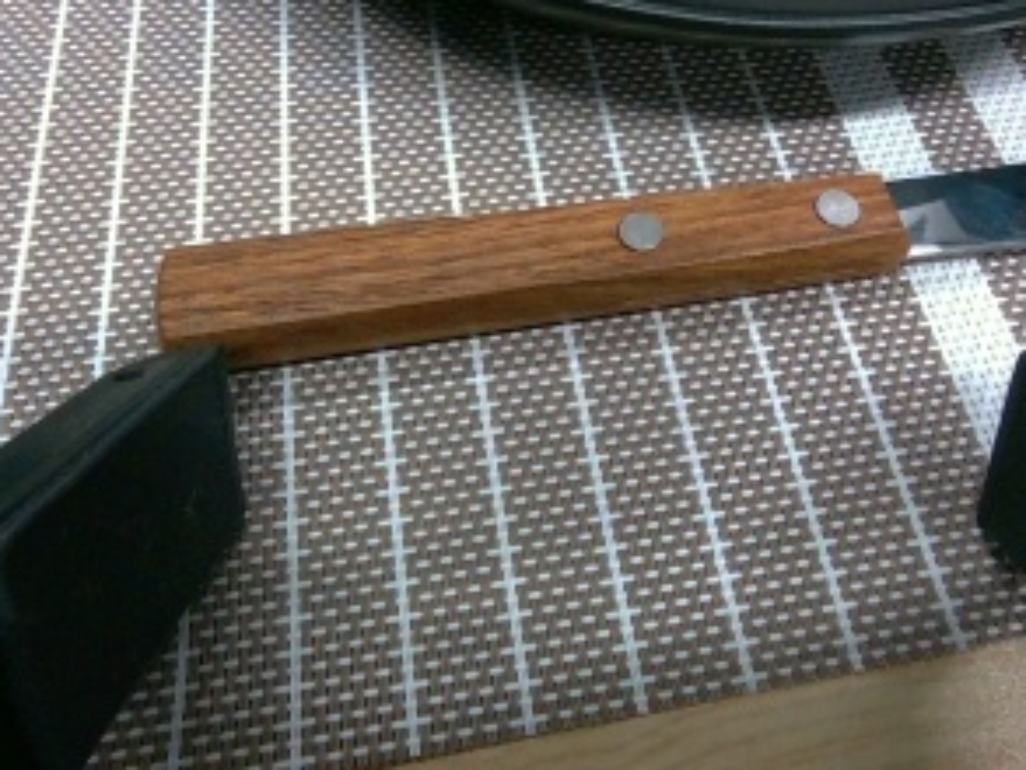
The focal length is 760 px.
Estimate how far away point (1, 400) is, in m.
0.102
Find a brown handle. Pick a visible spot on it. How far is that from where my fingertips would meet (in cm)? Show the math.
Where the fingertips would meet: pixel (604, 400), depth ≈ 11.4 cm
Brown handle: pixel (330, 292), depth ≈ 9.6 cm
Ahead = object depth - fingertip depth = 9.6 - 11.4 = -1.8 cm
Right of the fingertips ≈ -3.6 cm
Down from the fingertips ≈ -1.5 cm
Straight-line distance = sqrt(ahead^2 + right^2 + down^2) = sqrt((-1.8)^2 + (-3.6)^2 + (-1.5)^2) = 4.3 cm
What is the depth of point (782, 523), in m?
0.095
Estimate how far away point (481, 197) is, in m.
0.116
